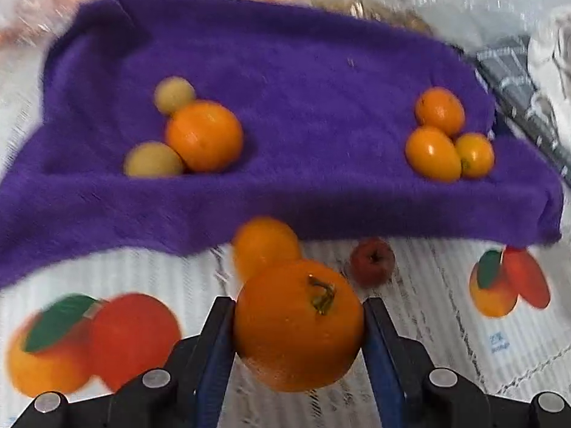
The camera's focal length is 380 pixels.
Operator: Which has less clearance from the photo's top edge, the small red fruit located at (373, 262) or the large orange located at (293, 344)?
[A] the large orange [B] the small red fruit
Robot: [B] the small red fruit
Operator: If someone said the large orange located at (293, 344) is farther from the camera than the small red fruit located at (373, 262), would they be wrong or right?
[A] wrong [B] right
Robot: [A] wrong
Operator: Suppose a leash fixed at the camera lets a toy go as far as the small red fruit located at (373, 262) at most. Could the toy get to the large orange located at (293, 344)?
[A] yes [B] no
Robot: [A] yes
Operator: Which way should the camera pan to push the small red fruit located at (373, 262) out of the frame as quickly as possible: left or right?
[A] left [B] right
Robot: [A] left
